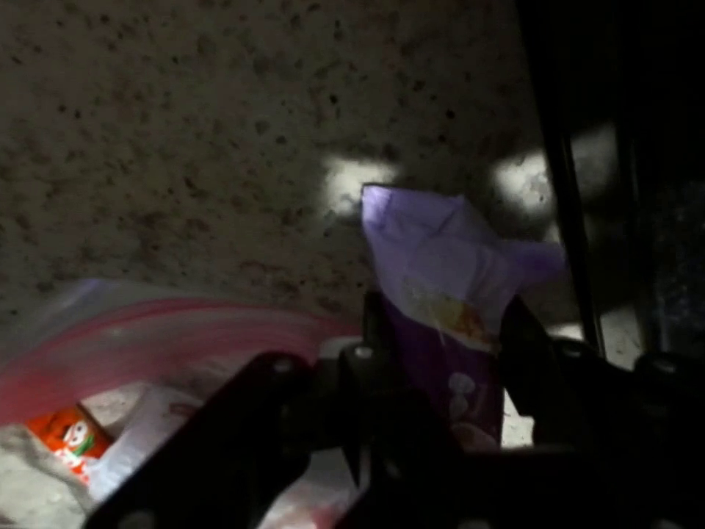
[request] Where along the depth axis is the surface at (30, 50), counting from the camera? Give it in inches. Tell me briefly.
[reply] That's 5.2 inches.
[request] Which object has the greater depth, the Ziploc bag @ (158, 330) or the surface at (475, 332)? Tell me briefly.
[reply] The Ziploc bag @ (158, 330).
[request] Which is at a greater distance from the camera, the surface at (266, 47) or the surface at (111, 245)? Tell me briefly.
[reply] The surface at (111, 245) lies farther out.
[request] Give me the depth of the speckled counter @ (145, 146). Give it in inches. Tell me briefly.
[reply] Looks like 5.9 inches.
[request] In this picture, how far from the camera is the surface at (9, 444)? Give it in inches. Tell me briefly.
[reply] The depth is 9.1 inches.
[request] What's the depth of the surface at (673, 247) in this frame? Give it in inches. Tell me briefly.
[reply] About 4.9 inches.
